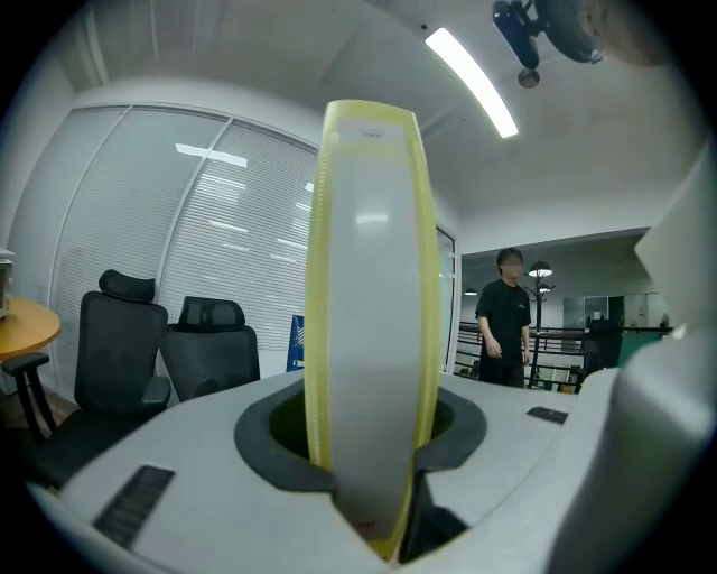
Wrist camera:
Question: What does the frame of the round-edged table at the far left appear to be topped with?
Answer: The top appears to be made of wood or a wood-like material.

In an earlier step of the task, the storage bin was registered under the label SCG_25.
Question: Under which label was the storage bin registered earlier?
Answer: SCG_25

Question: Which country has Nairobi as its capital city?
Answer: Nairobi is the capital city of Kenya.

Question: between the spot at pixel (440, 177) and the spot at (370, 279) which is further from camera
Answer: the spot at pixel (440, 177)

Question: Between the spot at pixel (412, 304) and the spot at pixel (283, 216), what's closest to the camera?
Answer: the spot at pixel (412, 304)

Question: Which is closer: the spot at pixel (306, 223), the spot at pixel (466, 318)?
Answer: the spot at pixel (306, 223)

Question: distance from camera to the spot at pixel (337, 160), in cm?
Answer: 7.3 cm

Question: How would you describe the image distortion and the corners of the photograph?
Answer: Fisheye distortion with dark corners

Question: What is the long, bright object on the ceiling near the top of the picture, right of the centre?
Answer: A ceiling light

